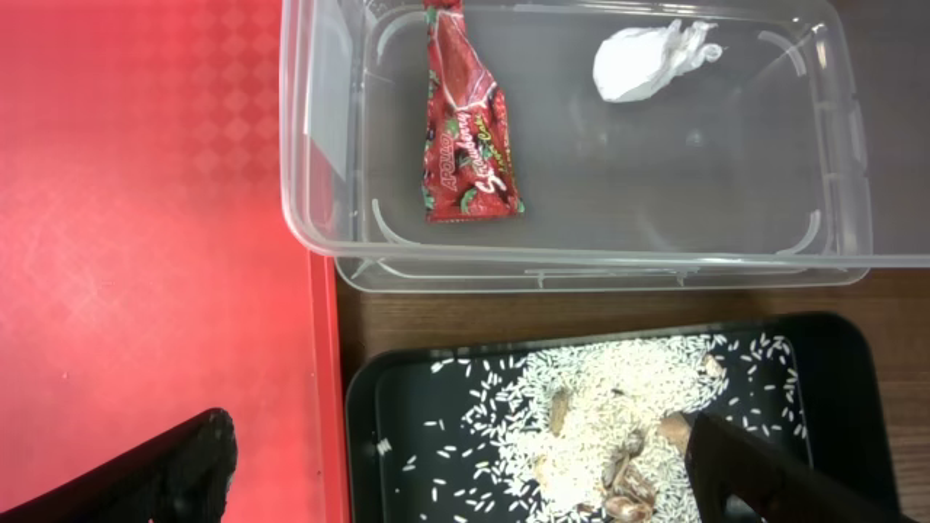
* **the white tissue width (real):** 3 centimetres.
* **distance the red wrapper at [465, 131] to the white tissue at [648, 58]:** 11 centimetres.
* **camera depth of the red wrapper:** 27 centimetres.
